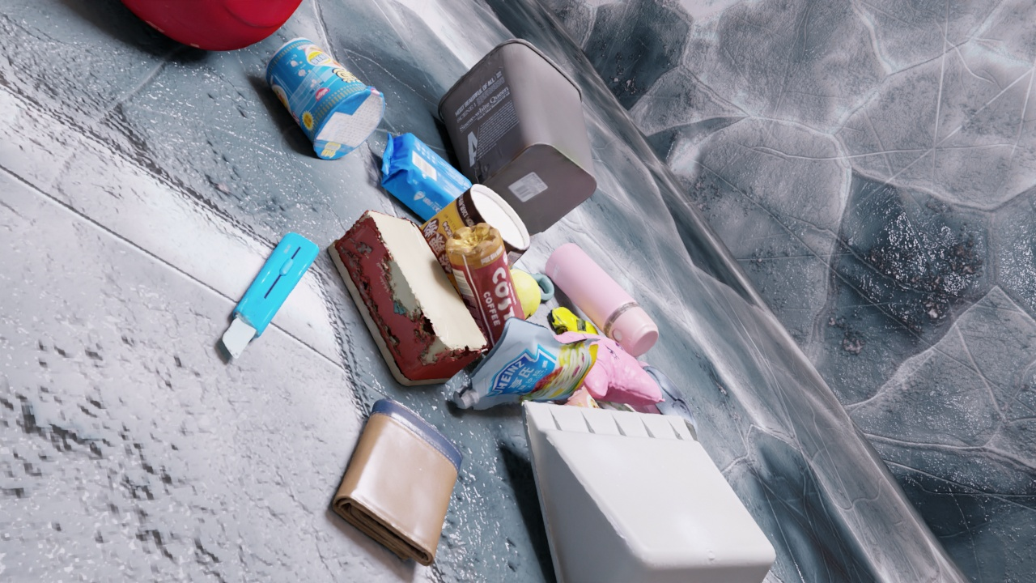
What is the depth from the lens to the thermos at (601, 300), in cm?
108.7
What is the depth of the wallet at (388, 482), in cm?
57.3
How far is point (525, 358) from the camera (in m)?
0.75
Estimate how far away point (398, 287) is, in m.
0.68
